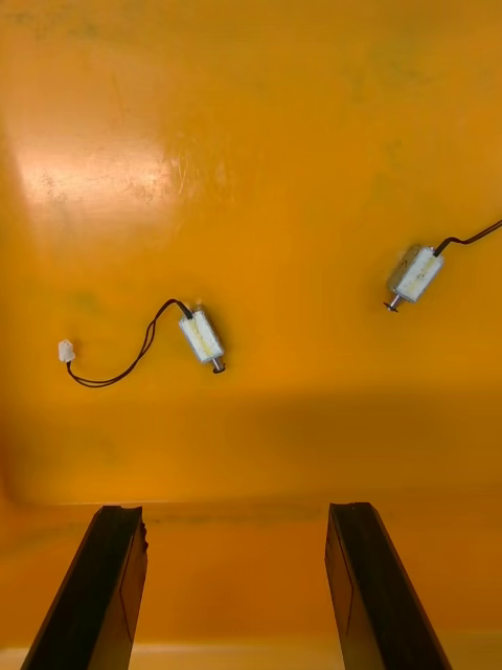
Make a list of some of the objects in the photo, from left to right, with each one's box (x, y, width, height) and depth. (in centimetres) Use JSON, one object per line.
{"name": "small metal solenoid", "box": [179, 309, 46, 65], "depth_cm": 16.7}
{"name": "small metal solenoid", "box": [384, 245, 60, 67], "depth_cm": 15.8}

